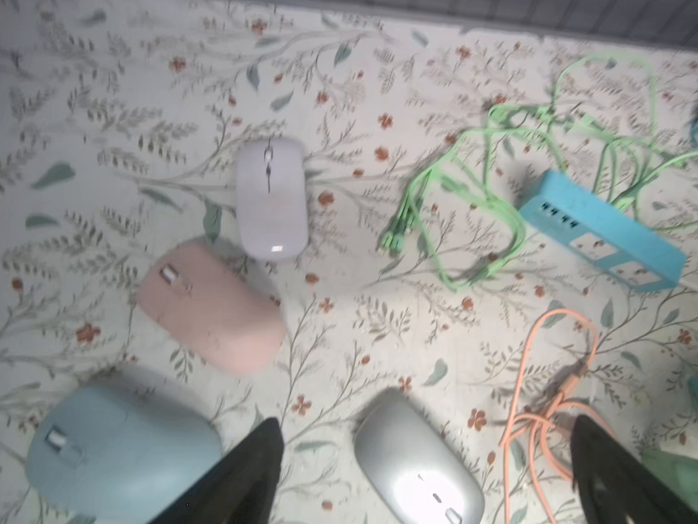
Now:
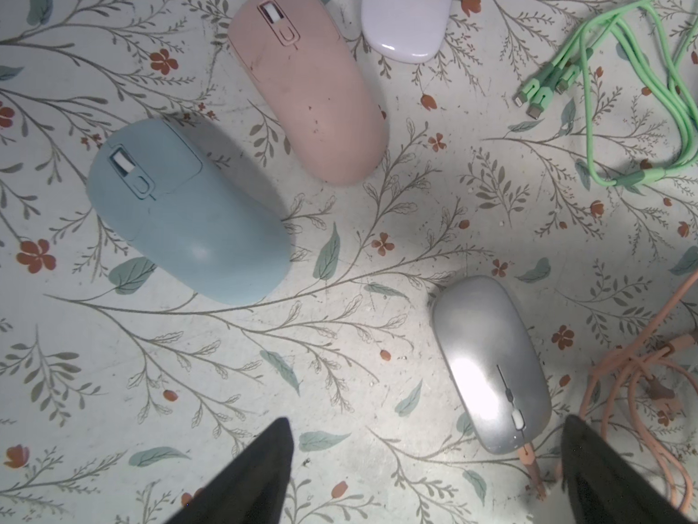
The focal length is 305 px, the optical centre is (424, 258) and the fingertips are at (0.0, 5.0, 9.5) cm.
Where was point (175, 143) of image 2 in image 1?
[102, 402]
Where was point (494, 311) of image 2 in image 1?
[407, 427]
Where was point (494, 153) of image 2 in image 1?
[373, 295]
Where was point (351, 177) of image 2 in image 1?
[261, 362]
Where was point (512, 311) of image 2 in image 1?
[421, 422]
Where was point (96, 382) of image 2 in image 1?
out of view
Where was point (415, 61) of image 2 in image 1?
[293, 255]
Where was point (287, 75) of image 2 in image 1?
[187, 316]
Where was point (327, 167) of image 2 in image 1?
[238, 365]
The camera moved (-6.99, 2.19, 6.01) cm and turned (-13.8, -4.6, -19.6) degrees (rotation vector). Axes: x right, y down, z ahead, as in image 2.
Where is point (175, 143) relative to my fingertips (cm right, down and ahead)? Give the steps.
Match in image 1: (102, 402)
Lens distortion: small, but non-square pixels can throw off triangulation
Depth by eye ~ 15.8 cm
Right of the camera ~ -12.9 cm
Down from the camera ~ -5.6 cm
From the fingertips = (right, down, depth) - fingertips = (-12.9, -5.6, 15.8) - (0.0, 5.0, 9.5) = (-12.9, -10.6, 6.3) cm
Between the fingers? no
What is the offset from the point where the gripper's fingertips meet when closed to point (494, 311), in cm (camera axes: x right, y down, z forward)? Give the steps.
Match in image 1: (407, 427)
Lens distortion: small
With the camera's turn undone = (407, 427) rotated by (13.8, 4.6, 19.6) degrees = (393, 332)
Parallax in x = 393 - 494 = -101 px
Pixels from centre = 393 - 424 = -31 px
Depth = (focal length * move right - pixels from centre * move ahead) / parallax = (305 * (-6.99) - (-31) * 6.01) / (-101) = (-2131.95 - (-186.31)) / (-101) = -1945.64 / (-101) = 19.3 cm
Right of the camera ~ 4.4 cm
Down from the camera ~ 3.1 cm
From the fingertips = (right, down, depth) - fingertips = (4.4, 3.1, 19.3) - (0.0, 5.0, 9.5) = (4.4, -1.9, 9.8) cm
Between the fingers? no
